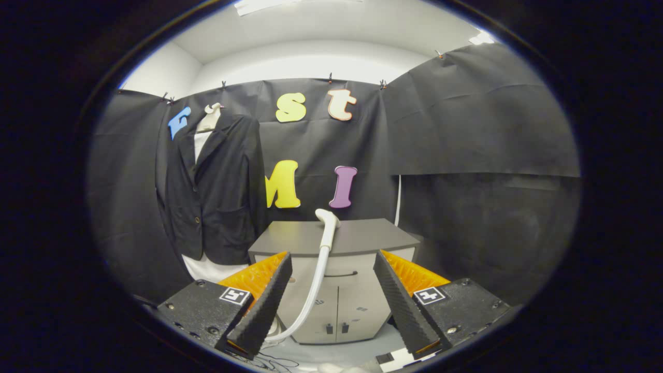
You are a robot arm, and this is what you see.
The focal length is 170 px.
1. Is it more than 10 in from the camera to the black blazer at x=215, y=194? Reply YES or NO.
YES
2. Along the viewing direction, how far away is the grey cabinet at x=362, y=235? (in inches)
Around 22.1 in.
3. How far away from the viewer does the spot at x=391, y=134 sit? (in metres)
About 1.021 m from the camera.
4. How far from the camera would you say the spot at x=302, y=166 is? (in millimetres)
I'd say 993 mm.
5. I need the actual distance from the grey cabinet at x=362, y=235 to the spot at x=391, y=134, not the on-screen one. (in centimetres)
roughly 80.9 cm
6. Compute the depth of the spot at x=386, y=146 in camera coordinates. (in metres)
Close to 1.076 m.
